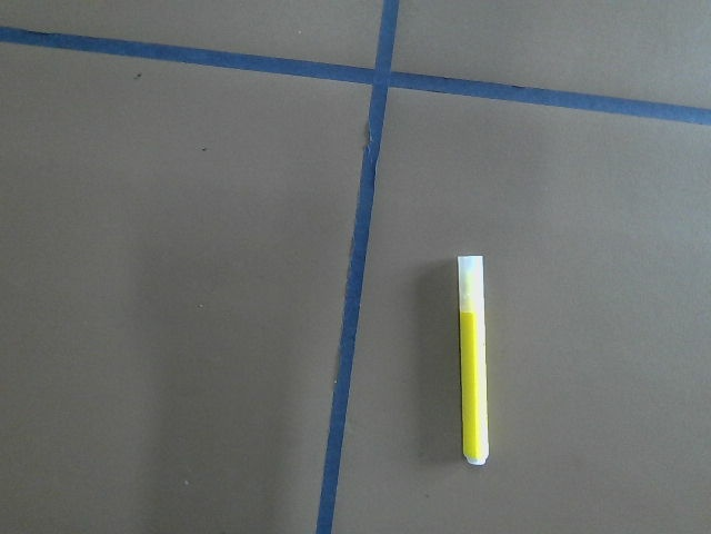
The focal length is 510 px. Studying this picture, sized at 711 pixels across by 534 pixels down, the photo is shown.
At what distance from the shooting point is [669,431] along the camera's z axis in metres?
0.339

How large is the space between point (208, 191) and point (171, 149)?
37 mm

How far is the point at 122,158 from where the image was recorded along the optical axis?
13.46 inches

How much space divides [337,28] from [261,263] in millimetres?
163

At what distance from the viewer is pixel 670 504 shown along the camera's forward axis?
339 mm

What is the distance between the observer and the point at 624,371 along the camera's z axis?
339 mm

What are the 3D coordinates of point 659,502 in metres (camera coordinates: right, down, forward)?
(0.200, 0.157, 0.339)

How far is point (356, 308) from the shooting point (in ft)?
1.117

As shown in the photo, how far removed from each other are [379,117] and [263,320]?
0.155m

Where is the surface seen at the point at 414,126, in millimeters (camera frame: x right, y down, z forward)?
(38, -92, 340)

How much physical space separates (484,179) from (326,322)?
0.462 ft

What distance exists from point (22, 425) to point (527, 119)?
15.47 inches

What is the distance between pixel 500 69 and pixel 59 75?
0.293 metres

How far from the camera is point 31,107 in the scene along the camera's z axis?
343 mm

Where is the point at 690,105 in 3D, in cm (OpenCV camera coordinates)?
(22.0, -10.5, 33.7)

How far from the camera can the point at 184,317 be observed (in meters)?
0.342

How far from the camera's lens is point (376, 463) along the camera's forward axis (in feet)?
1.118

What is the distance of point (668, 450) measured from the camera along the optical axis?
339 millimetres
